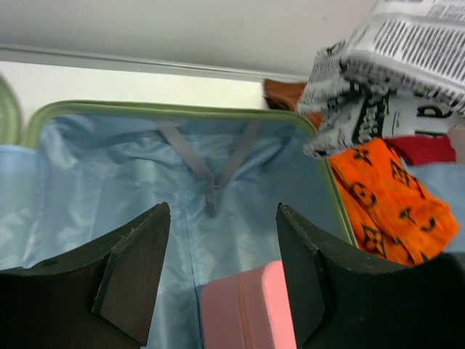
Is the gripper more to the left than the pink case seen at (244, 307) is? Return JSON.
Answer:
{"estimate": true}
